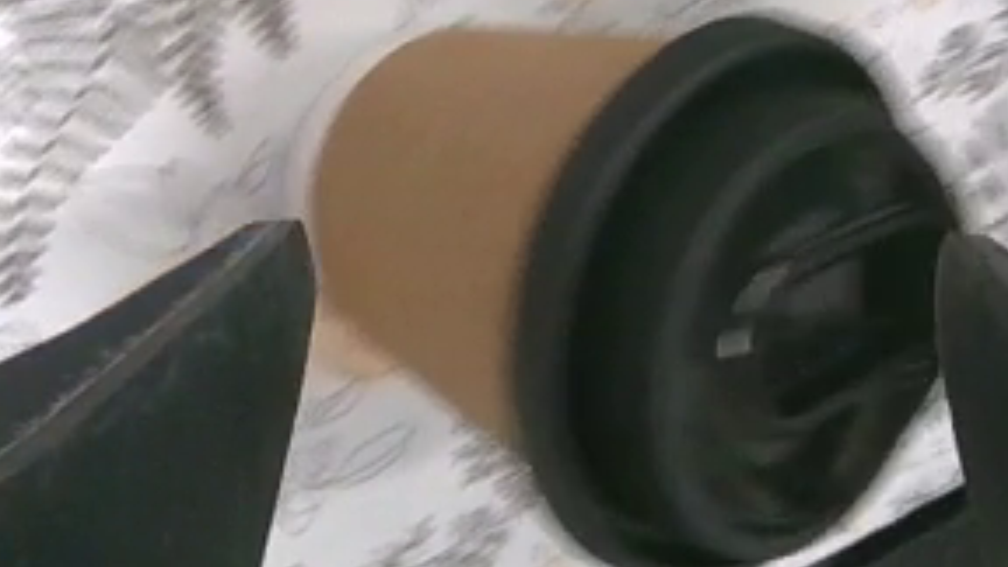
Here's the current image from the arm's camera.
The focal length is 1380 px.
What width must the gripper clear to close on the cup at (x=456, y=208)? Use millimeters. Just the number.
108
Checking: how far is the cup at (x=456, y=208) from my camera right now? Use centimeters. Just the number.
20.8
